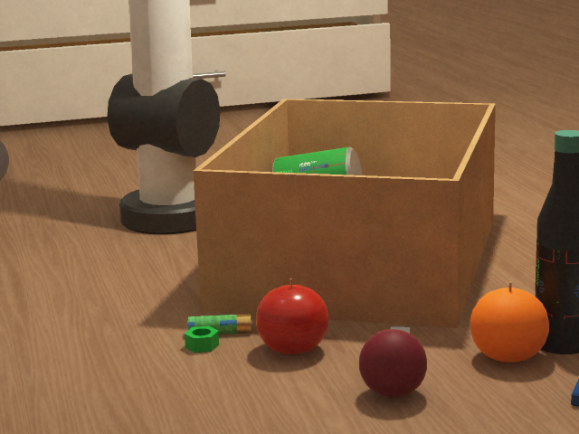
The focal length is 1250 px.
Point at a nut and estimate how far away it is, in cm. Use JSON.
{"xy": [202, 339], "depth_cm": 134.1}
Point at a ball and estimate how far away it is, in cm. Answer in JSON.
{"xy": [393, 363], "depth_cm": 118.7}
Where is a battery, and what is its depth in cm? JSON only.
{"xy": [223, 323], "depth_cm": 138.2}
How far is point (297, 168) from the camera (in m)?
1.650
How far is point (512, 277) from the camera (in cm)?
154.1
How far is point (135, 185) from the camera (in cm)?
199.9
